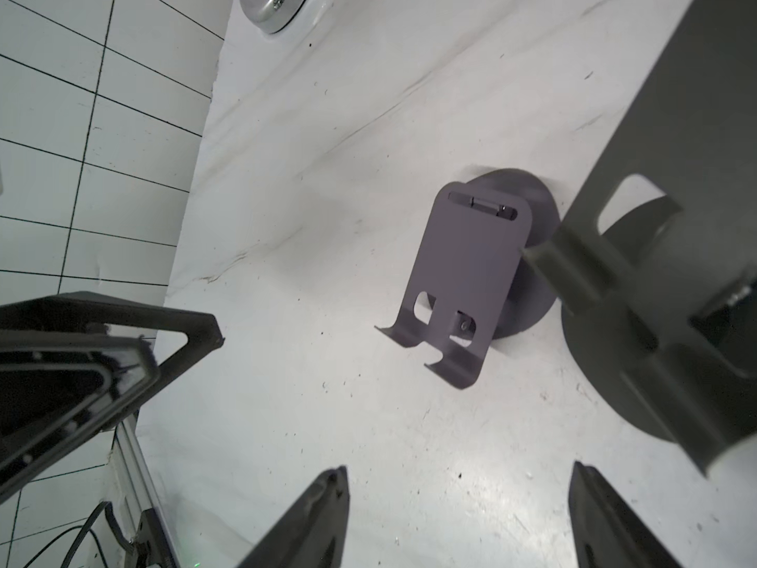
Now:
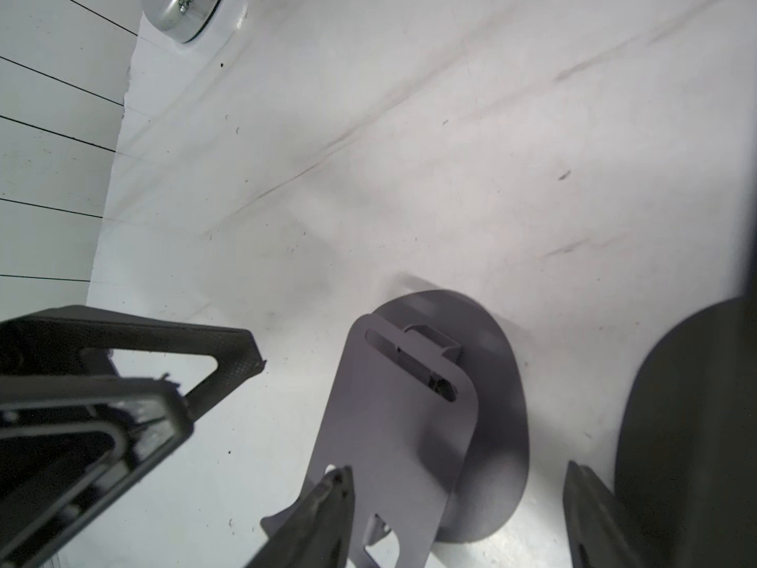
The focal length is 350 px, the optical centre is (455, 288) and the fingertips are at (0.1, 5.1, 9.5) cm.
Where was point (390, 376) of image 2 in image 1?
[468, 217]
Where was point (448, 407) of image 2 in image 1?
[510, 224]
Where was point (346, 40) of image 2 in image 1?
[419, 14]
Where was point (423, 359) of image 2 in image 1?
[491, 200]
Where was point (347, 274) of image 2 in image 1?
[425, 177]
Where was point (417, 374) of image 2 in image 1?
[487, 211]
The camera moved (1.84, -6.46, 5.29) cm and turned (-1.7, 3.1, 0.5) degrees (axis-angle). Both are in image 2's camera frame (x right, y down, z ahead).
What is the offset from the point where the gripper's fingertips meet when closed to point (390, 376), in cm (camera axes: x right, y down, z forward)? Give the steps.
Same point in image 1: (468, 217)
Lens distortion: small
Corrected for the turn = (468, 217) rotated by (1.7, -3.1, -0.5) degrees = (448, 206)
Disparity in y = 206 - 376 = -170 px
Pixels from centre = 206 - 288 = -82 px
Depth = (focal length * move down - pixels from centre * move ahead) / disparity = (350 * (-6.46) - (-82) * 5.29) / (-170) = (-2261 - (-433.78)) / (-170) = -1827.22 / (-170) = 10.7 cm
Right of the camera ~ -2.0 cm
Down from the camera ~ 2.5 cm
From the fingertips = (right, down, depth) - fingertips = (-2.0, 2.5, 10.7) - (0.1, 5.1, 9.5) = (-2.1, -2.6, 1.2) cm
Between the fingers? no
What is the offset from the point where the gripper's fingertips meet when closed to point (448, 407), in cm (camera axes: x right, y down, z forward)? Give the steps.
Same point in image 1: (510, 224)
Lens distortion: small, but non-square pixels can throw off triangulation
Estimated depth ~ 10.4 cm
Right of the camera ~ -0.2 cm
Down from the camera ~ 3.3 cm
From the fingertips = (right, down, depth) - fingertips = (-0.2, 3.3, 10.4) - (0.1, 5.1, 9.5) = (-0.3, -1.8, 0.9) cm
Between the fingers? no
